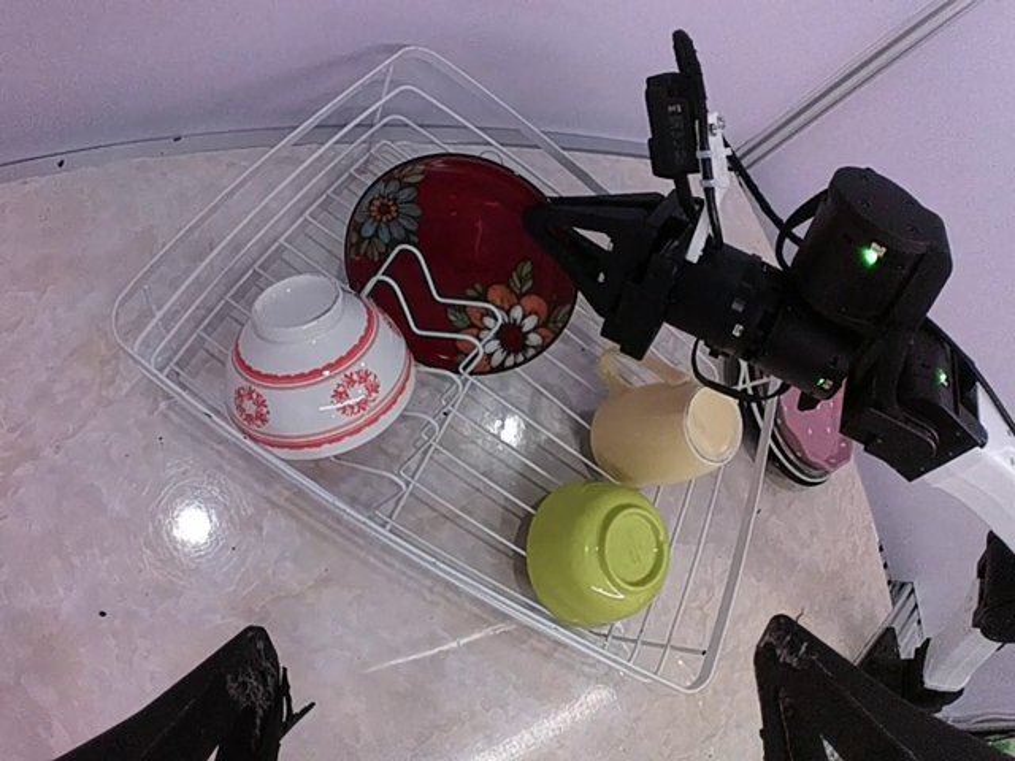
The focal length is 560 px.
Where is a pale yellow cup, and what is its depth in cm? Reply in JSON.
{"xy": [666, 432], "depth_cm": 37.0}
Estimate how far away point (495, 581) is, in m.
0.387
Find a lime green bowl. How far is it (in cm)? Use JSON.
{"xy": [598, 550], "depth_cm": 35.2}
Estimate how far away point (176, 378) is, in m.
0.325
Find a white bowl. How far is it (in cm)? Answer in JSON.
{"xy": [317, 368], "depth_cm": 26.0}
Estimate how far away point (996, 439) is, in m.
0.237
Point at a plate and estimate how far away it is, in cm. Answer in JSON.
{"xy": [460, 262], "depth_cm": 34.6}
